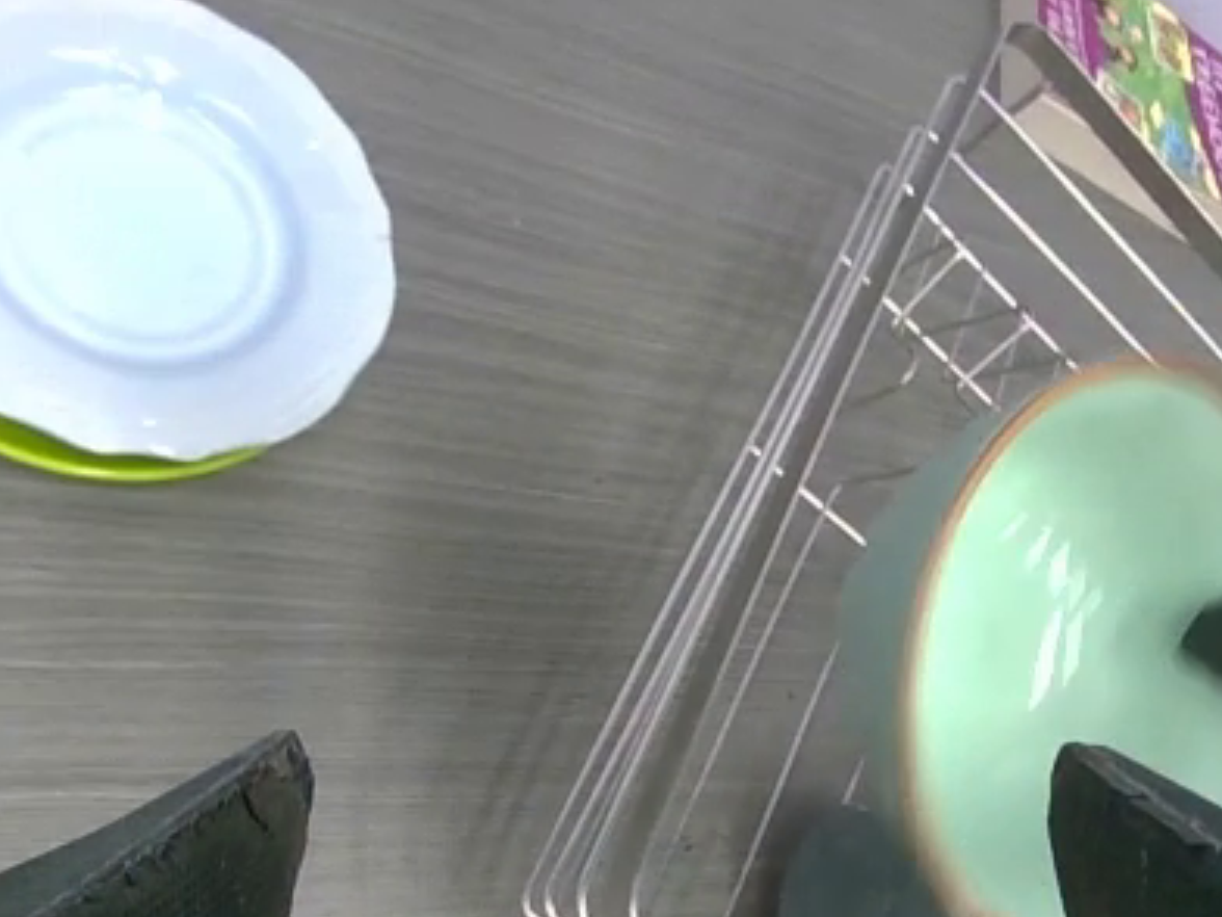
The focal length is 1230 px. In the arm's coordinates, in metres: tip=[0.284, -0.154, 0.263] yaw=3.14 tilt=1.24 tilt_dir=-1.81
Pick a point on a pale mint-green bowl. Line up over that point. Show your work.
Pale mint-green bowl: at (1033, 578)
Spot straight below the gripper: (203, 889)
Error right in the image ≈ 0.119 m
Error up in the image ≈ 0.058 m
Image right, in the arm's axes = (cos(yaw), sin(yaw)) = (cos(3.14), sin(3.14)) = (-1.000, 0.002)
Image up, in the arm's axes = (-sin(yaw), cos(yaw)) = (-0.002, -1.000)
Move = error right · image right + error up · image up = 0.119 · (-1.000, 0.002) + 0.058 · (-0.002, -1.000) = (-0.119, -0.058) m
New position = tip + move = (0.284, -0.154) + (-0.119, -0.058) = (0.165, -0.212) m
Distance to move = √((-0.119)² + (-0.058)²) = 0.132 m
Lined up already (within 0.02 m)? 0.132 ≥ 0.02, so no
